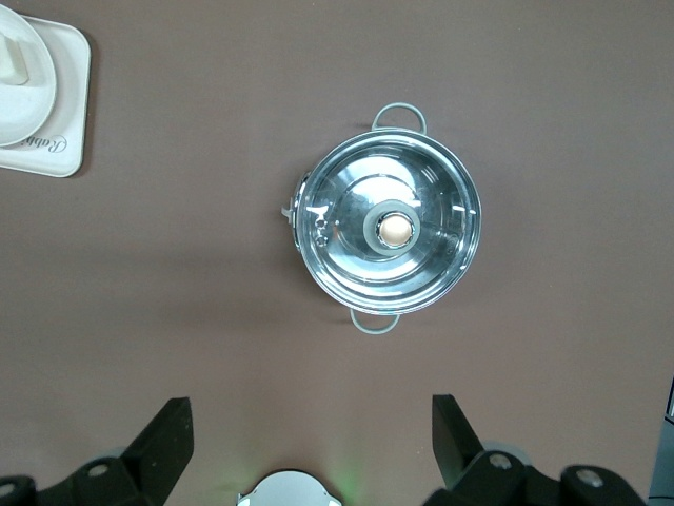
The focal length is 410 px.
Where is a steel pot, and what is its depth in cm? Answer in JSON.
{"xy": [384, 215], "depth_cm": 48.3}
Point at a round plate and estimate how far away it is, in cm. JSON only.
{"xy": [26, 104], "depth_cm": 60.8}
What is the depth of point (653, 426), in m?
0.73
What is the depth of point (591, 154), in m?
0.65
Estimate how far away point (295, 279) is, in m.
0.67
